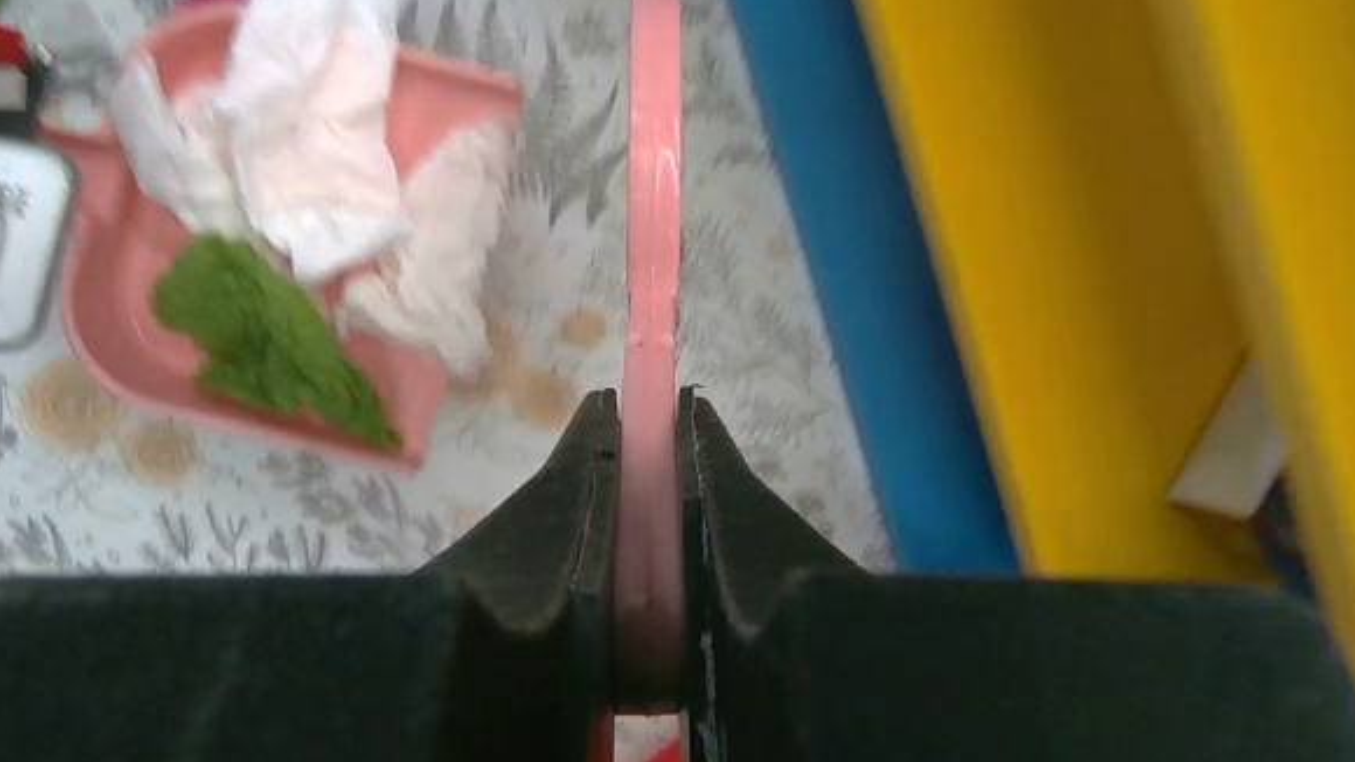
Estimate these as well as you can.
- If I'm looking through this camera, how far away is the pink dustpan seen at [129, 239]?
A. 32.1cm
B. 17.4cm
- A. 32.1cm
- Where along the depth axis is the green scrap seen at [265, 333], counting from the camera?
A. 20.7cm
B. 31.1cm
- B. 31.1cm
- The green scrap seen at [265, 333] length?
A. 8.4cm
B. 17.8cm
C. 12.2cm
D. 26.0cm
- A. 8.4cm
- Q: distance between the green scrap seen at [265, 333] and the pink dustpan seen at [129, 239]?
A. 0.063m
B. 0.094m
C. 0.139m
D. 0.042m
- A. 0.063m
